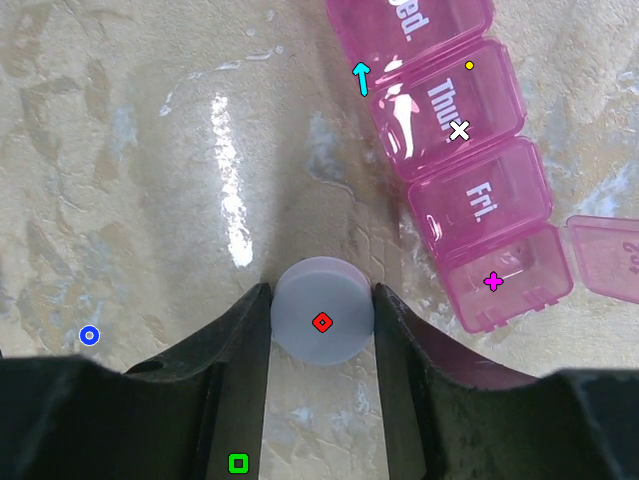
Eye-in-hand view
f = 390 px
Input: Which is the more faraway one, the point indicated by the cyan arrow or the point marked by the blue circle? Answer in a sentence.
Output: The point marked by the blue circle is deeper.
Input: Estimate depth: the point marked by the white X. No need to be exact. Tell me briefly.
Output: 0.11 meters, roughly.
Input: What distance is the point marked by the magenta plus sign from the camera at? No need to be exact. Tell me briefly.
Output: Somewhere near 0.13 meters.
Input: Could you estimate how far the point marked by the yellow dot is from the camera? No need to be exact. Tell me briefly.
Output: About 0.10 meters.
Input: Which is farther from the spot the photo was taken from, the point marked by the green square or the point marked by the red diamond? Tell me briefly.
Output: Farther: the point marked by the red diamond
